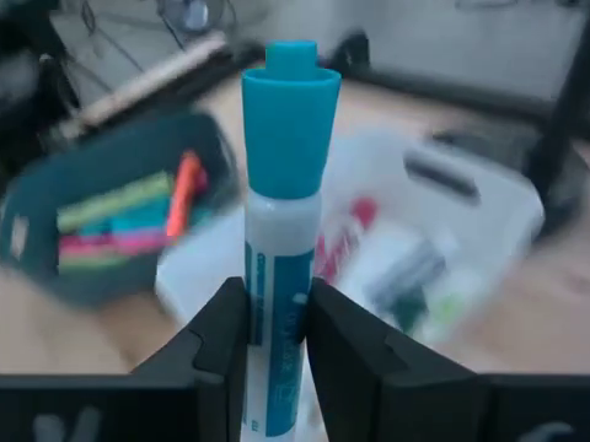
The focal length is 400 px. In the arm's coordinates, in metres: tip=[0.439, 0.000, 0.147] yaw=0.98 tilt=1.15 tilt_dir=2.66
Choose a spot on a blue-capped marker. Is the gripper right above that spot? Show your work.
Blue-capped marker: pixel (284, 209)
Going straight down, the gripper lands at: (276, 290)
Offset right in the image ≈ 0.007 m
Offset up in the image ≈ -0.007 m (measured parallel to the ground, though from here the point appears above the landing spot)
Image right, in the arm's axes = (cos(yaw), sin(yaw)) = (cos(0.98), sin(0.98)) = (0.557, 0.830)
Image up, in the arm's axes = (-sin(yaw), cos(yaw)) = (-0.830, 0.557)
Move = offset right * image right + offset up * image up = 0.007 * (0.557, 0.830) + (-0.007) * (-0.830, 0.557) = (0.010, 0.002) m
Target = tip + move = (0.439, 0.000) + (0.010, 0.002) = (0.449, 0.002) m
Length of the move = sqrt(0.010^2 + 0.002^2) = 0.010 m
Lined up (within 0.02 m)? 0.010 < 0.02, so yes
